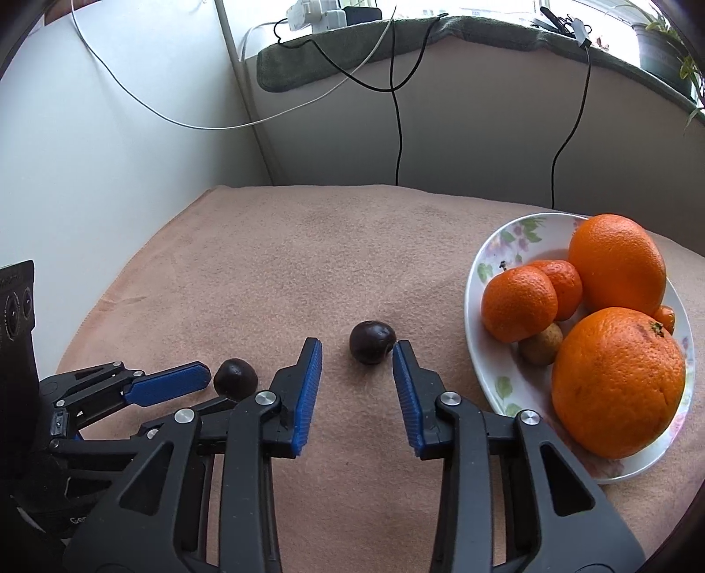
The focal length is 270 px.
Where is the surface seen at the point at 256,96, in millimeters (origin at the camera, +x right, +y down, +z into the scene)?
(-170, -316, 373)

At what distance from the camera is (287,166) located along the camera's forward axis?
1.534 feet

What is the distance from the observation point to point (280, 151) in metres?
0.448

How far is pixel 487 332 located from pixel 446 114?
1.018ft

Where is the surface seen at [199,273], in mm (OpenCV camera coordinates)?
(-149, -5, 232)

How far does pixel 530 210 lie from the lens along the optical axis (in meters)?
0.216

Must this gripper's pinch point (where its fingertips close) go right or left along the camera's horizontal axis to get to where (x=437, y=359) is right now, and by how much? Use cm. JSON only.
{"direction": "right", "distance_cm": 4.5}

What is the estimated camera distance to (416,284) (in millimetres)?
174

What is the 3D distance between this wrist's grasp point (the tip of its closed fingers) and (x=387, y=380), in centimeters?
2.7

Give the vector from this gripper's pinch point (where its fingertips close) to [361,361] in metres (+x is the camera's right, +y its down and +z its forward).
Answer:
(0.003, 0.008, 0.012)

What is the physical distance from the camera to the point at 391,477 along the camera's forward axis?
0.101m

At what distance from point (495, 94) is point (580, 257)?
26.4 cm

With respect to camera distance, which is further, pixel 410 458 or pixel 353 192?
pixel 353 192

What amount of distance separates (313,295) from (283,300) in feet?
0.075

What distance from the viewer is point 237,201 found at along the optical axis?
317 millimetres

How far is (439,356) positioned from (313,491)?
0.324ft

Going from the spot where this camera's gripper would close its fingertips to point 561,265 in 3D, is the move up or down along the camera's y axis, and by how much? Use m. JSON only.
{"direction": "up", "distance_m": 0.044}

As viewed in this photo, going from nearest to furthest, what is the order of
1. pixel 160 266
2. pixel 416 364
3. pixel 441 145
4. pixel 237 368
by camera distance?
1. pixel 416 364
2. pixel 237 368
3. pixel 160 266
4. pixel 441 145

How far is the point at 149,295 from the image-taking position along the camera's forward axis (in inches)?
8.83

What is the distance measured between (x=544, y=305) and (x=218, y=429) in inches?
5.04

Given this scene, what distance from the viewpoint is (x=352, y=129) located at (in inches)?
14.45

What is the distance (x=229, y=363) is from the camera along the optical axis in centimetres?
13.9

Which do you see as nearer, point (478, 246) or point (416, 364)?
point (416, 364)

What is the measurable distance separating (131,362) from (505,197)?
49.5 cm

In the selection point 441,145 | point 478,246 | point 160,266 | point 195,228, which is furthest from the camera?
point 441,145

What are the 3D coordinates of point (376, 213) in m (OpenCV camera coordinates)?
(0.020, -0.057, 0.237)

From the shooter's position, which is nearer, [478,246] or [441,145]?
[478,246]
